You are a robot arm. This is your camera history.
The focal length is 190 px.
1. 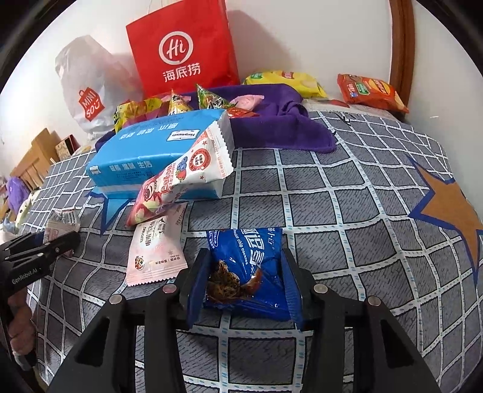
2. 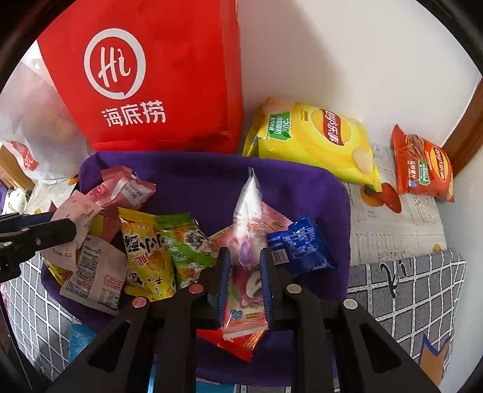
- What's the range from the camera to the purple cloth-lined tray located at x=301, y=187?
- 0.187m
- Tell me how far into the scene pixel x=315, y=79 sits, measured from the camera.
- 0.204m
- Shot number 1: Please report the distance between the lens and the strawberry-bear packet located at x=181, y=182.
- 0.108m
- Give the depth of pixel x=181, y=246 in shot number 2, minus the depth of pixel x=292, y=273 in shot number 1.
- 0.039m
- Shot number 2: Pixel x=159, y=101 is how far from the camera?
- 0.143m
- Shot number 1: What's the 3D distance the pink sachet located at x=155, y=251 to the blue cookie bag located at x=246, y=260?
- 0.065m
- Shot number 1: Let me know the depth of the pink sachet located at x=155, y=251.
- 0.119m
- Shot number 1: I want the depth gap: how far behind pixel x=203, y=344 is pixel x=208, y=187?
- 0.067m
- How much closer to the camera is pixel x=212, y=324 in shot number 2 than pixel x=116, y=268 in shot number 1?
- 0.061m
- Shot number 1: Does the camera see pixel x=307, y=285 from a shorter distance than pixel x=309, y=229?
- Yes
